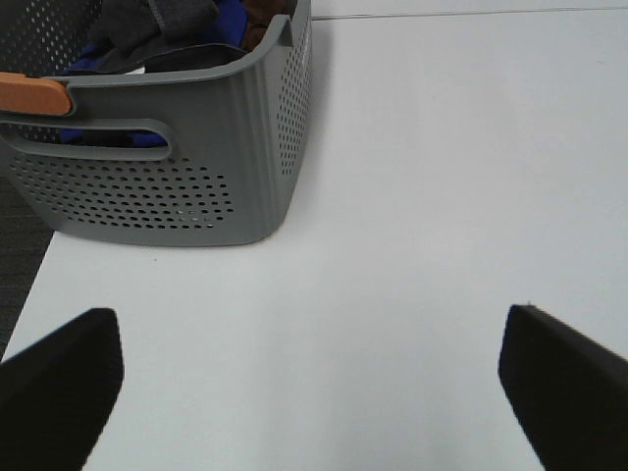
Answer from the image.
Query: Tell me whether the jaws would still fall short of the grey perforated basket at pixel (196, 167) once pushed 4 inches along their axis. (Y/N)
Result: Y
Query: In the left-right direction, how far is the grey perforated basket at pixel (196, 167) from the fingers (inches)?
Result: left 3.2 inches
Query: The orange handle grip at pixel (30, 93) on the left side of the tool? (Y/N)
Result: Y
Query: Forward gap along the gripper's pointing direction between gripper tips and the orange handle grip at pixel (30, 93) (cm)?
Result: 20.4 centimetres
